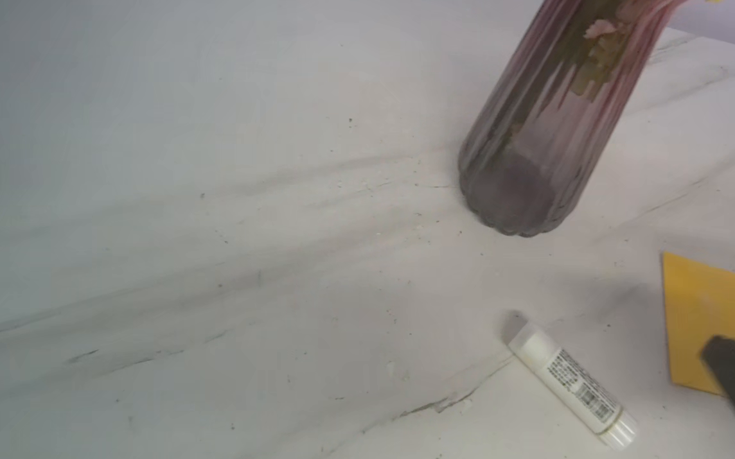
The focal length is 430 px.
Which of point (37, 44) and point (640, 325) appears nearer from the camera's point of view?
point (640, 325)

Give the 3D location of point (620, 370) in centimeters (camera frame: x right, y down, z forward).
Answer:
(18.8, 9.8, 28.5)

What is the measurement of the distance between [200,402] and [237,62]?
264 millimetres

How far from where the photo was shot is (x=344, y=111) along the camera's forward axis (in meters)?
0.391

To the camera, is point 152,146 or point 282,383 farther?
point 152,146

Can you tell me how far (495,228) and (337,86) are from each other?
7.15 inches

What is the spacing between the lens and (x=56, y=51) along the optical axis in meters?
0.404

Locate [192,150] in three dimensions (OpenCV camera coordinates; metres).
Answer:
(-0.126, -0.053, 0.364)

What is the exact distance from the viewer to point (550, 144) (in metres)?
0.261

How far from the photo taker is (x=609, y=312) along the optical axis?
0.308 metres

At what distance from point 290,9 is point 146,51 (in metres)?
0.127

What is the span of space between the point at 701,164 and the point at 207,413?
473 millimetres

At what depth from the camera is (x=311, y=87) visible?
1.319ft

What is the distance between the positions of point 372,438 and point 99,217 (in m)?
0.229

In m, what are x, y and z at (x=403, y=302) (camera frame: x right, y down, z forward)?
(0.027, 0.049, 0.307)

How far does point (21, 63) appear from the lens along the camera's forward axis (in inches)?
15.56

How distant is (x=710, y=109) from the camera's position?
0.427 meters

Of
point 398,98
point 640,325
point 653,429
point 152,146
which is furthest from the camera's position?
point 398,98

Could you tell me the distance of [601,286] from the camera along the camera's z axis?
0.319 meters

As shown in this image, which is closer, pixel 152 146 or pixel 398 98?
pixel 152 146

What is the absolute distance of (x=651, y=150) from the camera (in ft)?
1.286

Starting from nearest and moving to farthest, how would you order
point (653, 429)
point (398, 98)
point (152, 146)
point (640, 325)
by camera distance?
point (653, 429)
point (640, 325)
point (152, 146)
point (398, 98)

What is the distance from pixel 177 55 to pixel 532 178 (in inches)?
12.11
